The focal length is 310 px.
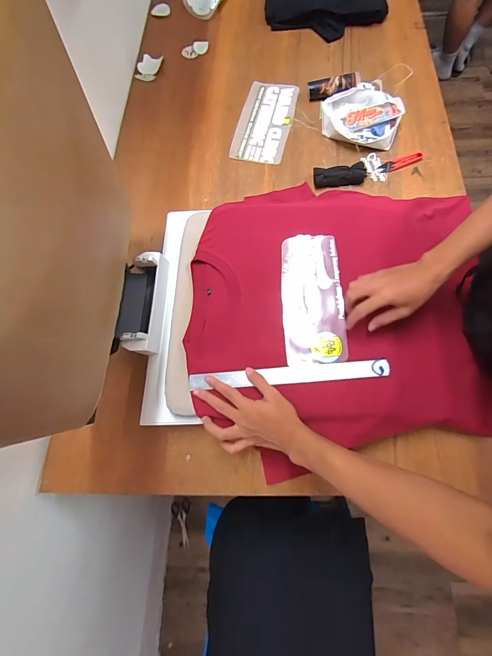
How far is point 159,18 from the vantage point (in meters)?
0.913

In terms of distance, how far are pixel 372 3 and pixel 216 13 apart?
1.626ft

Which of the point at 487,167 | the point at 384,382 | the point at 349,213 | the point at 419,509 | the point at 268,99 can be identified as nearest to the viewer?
the point at 419,509

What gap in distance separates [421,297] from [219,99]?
0.798 m

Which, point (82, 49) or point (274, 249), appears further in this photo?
point (82, 49)

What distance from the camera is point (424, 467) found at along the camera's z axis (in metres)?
0.550

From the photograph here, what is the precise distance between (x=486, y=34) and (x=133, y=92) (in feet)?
7.900

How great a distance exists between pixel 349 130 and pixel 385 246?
14.47 inches

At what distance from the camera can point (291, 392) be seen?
54.1 centimetres

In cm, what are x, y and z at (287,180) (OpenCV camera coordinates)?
(10.4, -37.5, 72.3)

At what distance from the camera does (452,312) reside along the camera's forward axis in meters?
0.497

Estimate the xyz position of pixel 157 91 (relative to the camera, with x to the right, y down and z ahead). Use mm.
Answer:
(-260, -699, 845)

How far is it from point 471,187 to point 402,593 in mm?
1794

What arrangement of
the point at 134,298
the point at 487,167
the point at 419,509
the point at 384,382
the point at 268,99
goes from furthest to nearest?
the point at 487,167, the point at 268,99, the point at 134,298, the point at 384,382, the point at 419,509

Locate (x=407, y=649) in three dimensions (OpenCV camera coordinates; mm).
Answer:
(553, 1042, 1188)

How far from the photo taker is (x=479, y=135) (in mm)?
1462

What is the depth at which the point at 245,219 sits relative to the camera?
0.616 m

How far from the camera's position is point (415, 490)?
37.0 centimetres

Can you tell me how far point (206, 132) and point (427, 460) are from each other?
2.993ft

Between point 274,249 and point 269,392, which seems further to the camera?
point 274,249

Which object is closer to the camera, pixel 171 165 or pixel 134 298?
pixel 134 298

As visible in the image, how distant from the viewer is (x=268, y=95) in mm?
783

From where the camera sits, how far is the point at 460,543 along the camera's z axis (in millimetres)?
317
